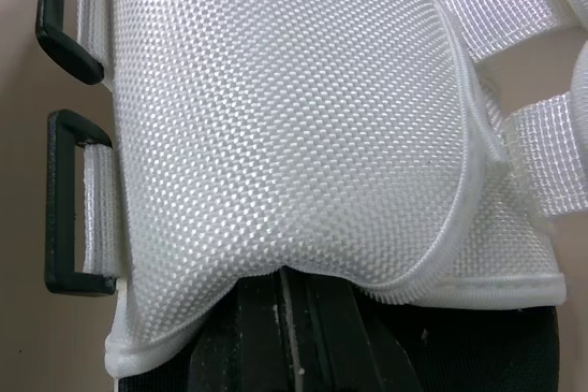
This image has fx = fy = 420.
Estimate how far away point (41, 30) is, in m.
0.081
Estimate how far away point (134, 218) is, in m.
0.081
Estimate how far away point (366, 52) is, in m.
0.089
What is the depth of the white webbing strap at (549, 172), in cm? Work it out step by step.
Actual size ≈ 2.6 cm
Endpoints: (535, 103), (558, 215)
Apparent size = √((558 - 535)² + (215 - 103)²) = 114 px
Distance from the camera = focal length · actual size / apparent size = 420 · 2.6 / 114 = 9.6 cm
